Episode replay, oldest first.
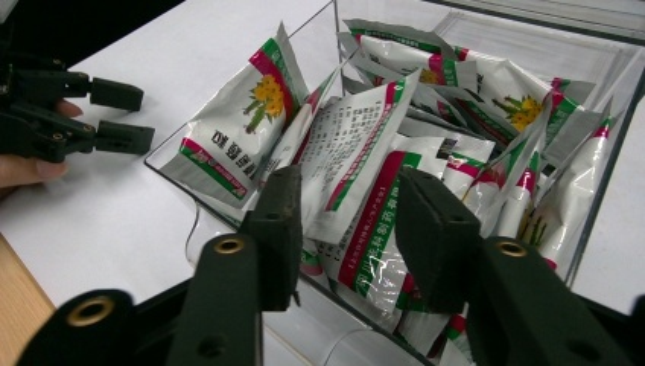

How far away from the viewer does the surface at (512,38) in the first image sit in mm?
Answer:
300
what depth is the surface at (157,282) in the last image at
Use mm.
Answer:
207
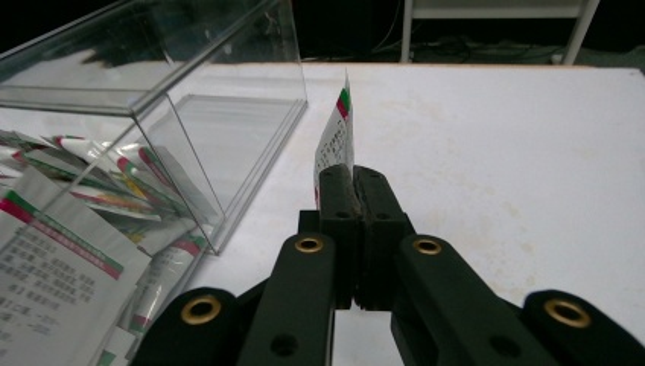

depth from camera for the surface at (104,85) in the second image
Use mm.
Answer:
285
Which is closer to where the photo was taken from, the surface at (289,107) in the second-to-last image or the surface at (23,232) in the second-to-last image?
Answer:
surface at (289,107) in the second-to-last image
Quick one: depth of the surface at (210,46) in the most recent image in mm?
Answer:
186
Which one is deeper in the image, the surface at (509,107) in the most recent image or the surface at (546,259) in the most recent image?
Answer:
surface at (509,107) in the most recent image
